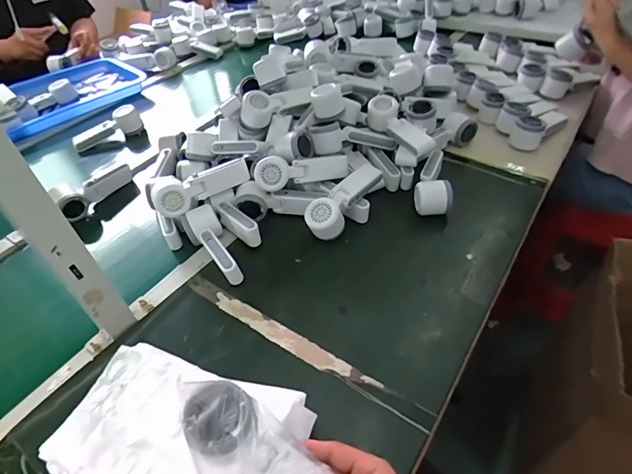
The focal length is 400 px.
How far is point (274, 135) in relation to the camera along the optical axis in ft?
2.540

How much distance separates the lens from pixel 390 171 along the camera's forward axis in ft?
2.452

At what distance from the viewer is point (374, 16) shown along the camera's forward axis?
130.3 cm

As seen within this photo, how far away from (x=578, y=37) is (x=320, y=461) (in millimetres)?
945

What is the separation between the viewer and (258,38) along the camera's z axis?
1.378 meters

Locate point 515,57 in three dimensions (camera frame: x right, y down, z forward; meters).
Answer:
(0.500, -0.451, 1.007)

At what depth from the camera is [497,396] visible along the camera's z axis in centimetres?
114.4

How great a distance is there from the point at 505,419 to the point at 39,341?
115.1 centimetres

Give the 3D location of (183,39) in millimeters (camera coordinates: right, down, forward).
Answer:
(-437, -652, 1324)

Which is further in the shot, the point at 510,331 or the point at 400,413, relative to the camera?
the point at 510,331

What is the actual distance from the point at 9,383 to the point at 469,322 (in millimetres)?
636

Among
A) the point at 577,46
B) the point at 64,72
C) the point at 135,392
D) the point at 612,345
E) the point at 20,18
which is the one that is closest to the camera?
the point at 135,392

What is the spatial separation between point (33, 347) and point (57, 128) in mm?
734

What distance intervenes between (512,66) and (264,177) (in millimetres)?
755

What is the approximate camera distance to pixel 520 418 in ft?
3.655

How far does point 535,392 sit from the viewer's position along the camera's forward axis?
1.076 meters

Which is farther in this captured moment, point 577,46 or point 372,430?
point 577,46

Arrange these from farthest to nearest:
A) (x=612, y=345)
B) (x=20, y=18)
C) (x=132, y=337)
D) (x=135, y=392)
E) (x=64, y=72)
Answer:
(x=20, y=18)
(x=64, y=72)
(x=612, y=345)
(x=132, y=337)
(x=135, y=392)

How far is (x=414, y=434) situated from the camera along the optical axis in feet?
1.498

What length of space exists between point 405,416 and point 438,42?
3.186 ft

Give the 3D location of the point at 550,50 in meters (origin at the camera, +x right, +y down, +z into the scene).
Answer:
(0.567, -0.451, 0.973)

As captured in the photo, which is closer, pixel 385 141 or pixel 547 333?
pixel 385 141

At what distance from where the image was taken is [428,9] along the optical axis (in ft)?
4.091
